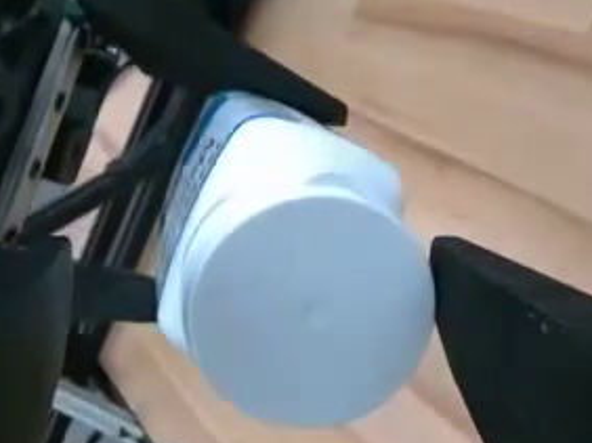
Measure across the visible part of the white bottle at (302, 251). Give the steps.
True size ~ 5.1 cm
Edges: (243, 410), (345, 139)
Apparent size = sqrt((345 - 243)**2 + (410 - 139)**2) = 290 px
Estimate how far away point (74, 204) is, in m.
0.614
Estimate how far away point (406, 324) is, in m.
0.110
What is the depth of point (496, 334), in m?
0.089
